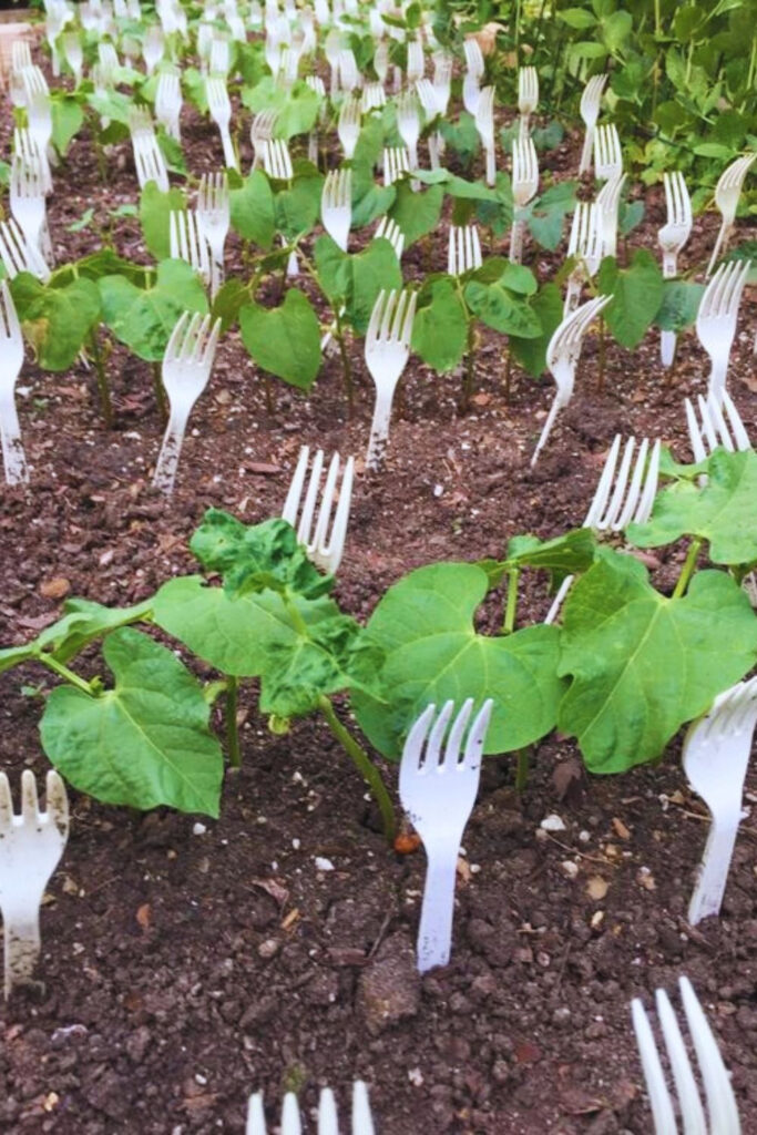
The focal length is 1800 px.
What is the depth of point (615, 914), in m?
0.60
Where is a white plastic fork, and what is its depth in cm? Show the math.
Position in the image: (440, 809)
Edge pixels: (431, 968), (450, 701)
Size in pixels = sqrt((450 - 431)^2 + (968 - 701)^2) = 268 px
Actual size ≈ 8.3 cm
Depth = focal length * actual size / size in pixels = 1800 * 8.3 / 268 = 55.7 cm
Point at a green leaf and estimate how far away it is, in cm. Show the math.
Position in the image: (458, 661)
Edge pixels: (369, 626), (558, 702)
Size in pixels = sqrt((558 - 369)^2 + (702 - 626)^2) = 204 px
Actual size ≈ 6.7 cm
Depth = focal length * actual size / size in pixels = 1800 * 6.7 / 204 = 59.1 cm
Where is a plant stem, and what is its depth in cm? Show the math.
Position in the image: (362, 767)
Edge pixels: (323, 695), (392, 842)
Size in pixels = sqrt((392 - 323)^2 + (842 - 695)^2) = 162 px
Actual size ≈ 5.4 cm
Depth = focal length * actual size / size in pixels = 1800 * 5.4 / 162 = 60.0 cm
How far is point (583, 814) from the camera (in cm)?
63.6
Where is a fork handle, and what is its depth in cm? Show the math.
Position in the image: (437, 911)
Edge pixels: (430, 968), (456, 845)
Size in pixels = sqrt((456 - 430)^2 + (968 - 845)^2) = 126 px
Actual size ≈ 4.0 cm
Depth = focal length * actual size / size in pixels = 1800 * 4.0 / 126 = 57.1 cm
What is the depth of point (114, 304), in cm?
81.7
